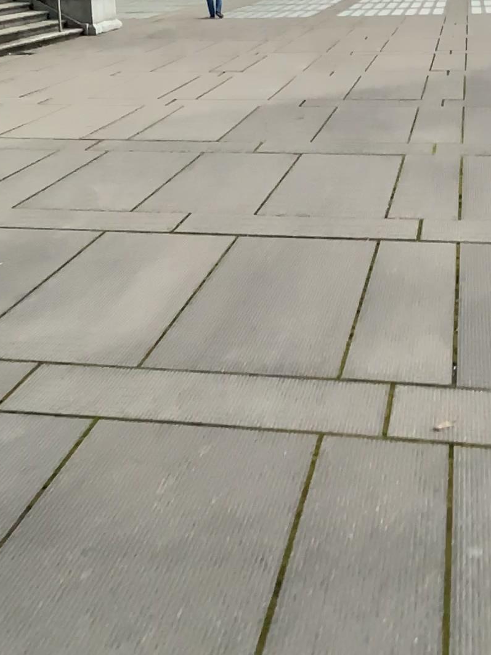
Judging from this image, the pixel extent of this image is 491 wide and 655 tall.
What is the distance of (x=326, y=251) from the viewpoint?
484 cm

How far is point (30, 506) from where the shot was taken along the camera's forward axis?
2.77 meters

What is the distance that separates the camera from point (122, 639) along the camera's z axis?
2255 millimetres

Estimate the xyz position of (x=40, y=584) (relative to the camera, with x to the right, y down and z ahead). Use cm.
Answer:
(-50, 62, 244)

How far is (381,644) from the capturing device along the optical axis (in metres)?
2.22

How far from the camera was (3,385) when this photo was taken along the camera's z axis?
3508 mm

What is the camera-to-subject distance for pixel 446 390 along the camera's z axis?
11.2 feet

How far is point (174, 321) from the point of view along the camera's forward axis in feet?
13.3

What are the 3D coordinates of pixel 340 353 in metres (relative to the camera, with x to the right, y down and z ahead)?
(0.36, 0.10, 3.71)

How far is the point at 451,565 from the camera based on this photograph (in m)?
2.48

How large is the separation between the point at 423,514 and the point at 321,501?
28 centimetres

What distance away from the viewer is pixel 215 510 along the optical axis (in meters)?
2.73

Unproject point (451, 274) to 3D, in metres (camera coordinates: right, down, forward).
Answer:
(0.95, -0.24, 4.50)
